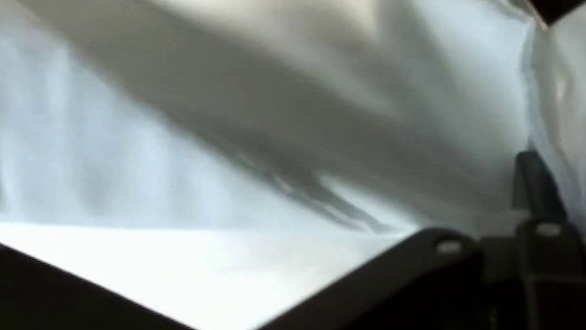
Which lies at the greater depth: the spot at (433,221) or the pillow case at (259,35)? The pillow case at (259,35)
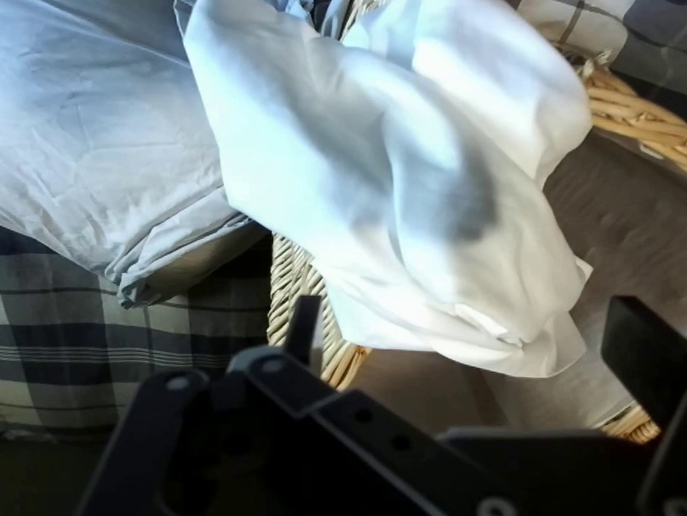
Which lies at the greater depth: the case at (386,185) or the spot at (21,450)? The spot at (21,450)
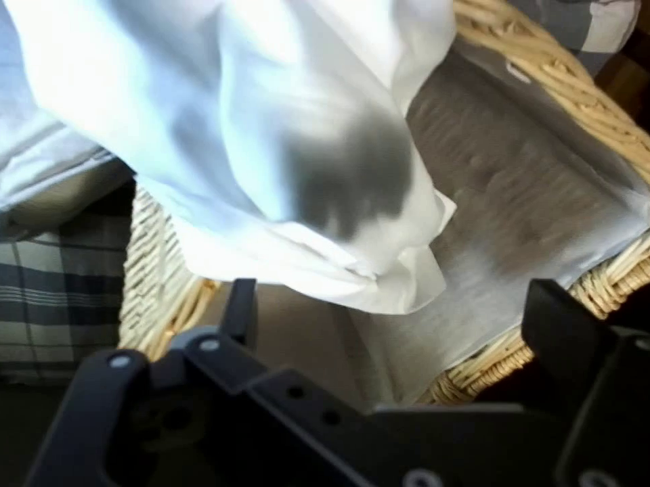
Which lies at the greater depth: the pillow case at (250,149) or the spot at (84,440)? The pillow case at (250,149)
